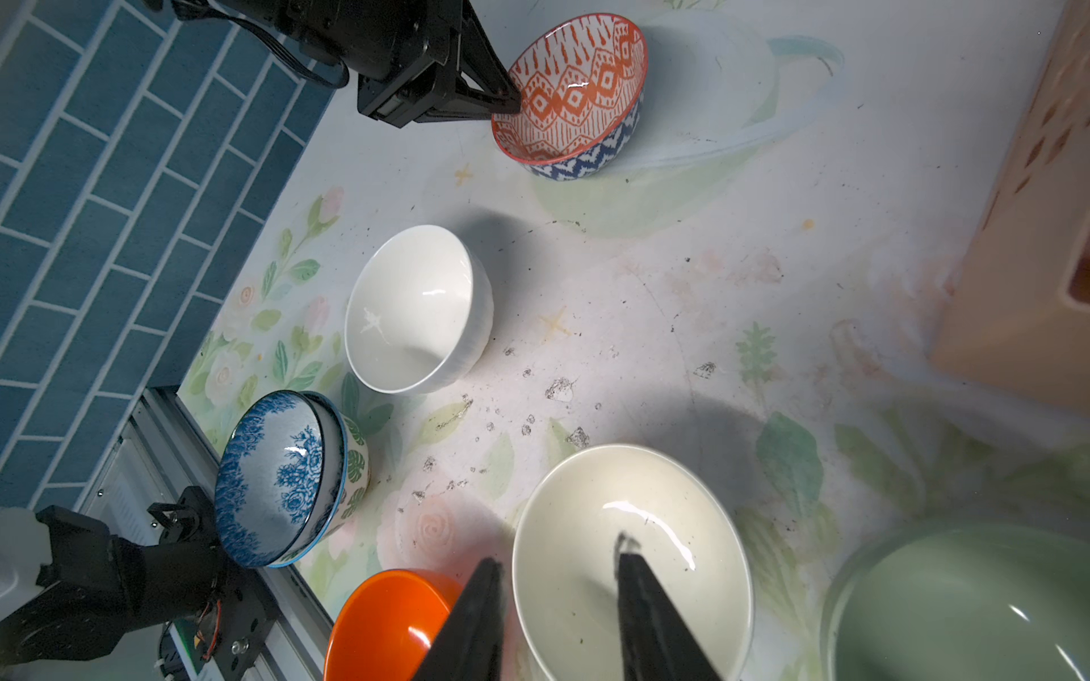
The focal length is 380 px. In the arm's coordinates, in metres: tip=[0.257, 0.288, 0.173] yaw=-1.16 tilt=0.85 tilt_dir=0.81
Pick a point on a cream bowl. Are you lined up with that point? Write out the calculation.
Cream bowl: at (691, 602)
Going straight down, the gripper lands at: (654, 518)
Gap right in the picture ≈ 0.017 m
Gap up in the picture ≈ -0.041 m
Picture right, in the arm's axes = (cos(yaw), sin(yaw)) = (cos(-1.16), sin(-1.16)) = (0.399, -0.917)
Picture up, in the arm's axes = (-sin(yaw), cos(yaw)) = (0.917, 0.399)
Move = gap right × picture right + gap up × picture up = 0.017 × (0.399, -0.917) + (-0.041) × (0.917, 0.399) = (-0.031, -0.032) m
Goal = tip + move = (0.257, 0.288) + (-0.031, -0.032) = (0.226, 0.256) m
Distance to move = √((-0.031)² + (-0.032)²) = 0.045 m
Lined up (within 0.02 m)? 0.045 ≥ 0.02, so no
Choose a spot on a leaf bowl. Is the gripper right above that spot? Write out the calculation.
Leaf bowl: at (355, 465)
Going straight down, the gripper lands at: (654, 518)
Gap right in the picture ≈ -0.214 m
Gap up in the picture ≈ 0.029 m
Picture right, in the arm's axes = (cos(yaw), sin(yaw)) = (cos(-1.16), sin(-1.16)) = (0.399, -0.917)
Picture up, in the arm's axes = (-sin(yaw), cos(yaw)) = (0.917, 0.399)
Move = gap right × picture right + gap up × picture up = -0.214 × (0.399, -0.917) + 0.029 × (0.917, 0.399) = (-0.059, 0.208) m
Goal = tip + move = (0.257, 0.288) + (-0.059, 0.208) = (0.198, 0.496) m
Distance to move = √((-0.059)² + 0.208²) = 0.216 m
Lined up (within 0.02 m)? 0.216 ≥ 0.02, so no
